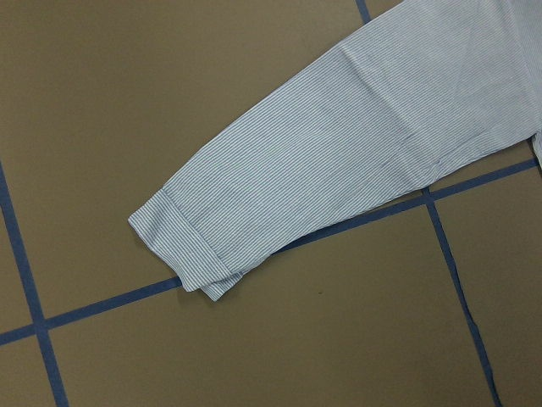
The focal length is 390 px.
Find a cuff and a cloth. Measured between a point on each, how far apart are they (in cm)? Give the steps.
Cuff: at (161, 225), depth ≈ 37.5 cm
Cloth: at (432, 88), depth ≈ 43.9 cm
Gap across the image ≈ 32.1 cm
Depth gap = 43.9 − 37.5 = 6.4 cm
Distance = √(gap across the image² + depth gap²) = √(32.1² + 6.4²) = 32.7 cm
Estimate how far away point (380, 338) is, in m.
0.398
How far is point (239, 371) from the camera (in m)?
0.373
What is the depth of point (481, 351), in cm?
41.3
